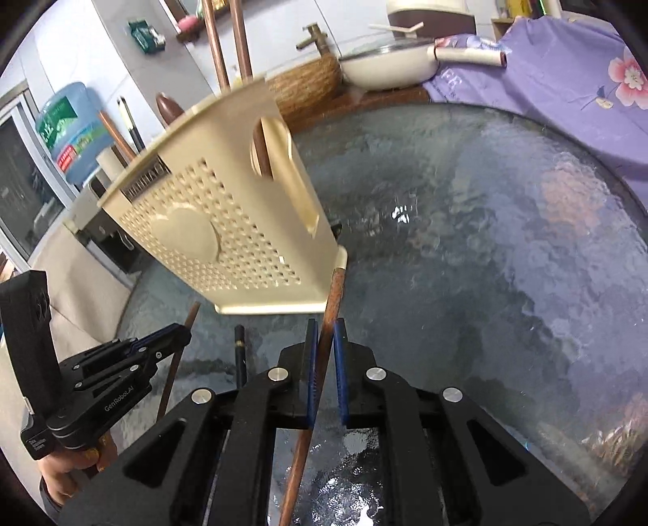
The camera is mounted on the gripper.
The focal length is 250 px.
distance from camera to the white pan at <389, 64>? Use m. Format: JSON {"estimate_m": 0.44}
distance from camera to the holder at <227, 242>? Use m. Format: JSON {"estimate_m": 0.14}
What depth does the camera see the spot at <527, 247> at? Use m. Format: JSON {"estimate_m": 0.14}
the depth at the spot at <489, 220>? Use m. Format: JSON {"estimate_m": 0.18}
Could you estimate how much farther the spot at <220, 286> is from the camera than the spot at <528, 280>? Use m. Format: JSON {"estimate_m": 0.06}
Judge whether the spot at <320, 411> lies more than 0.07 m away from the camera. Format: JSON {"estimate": true}
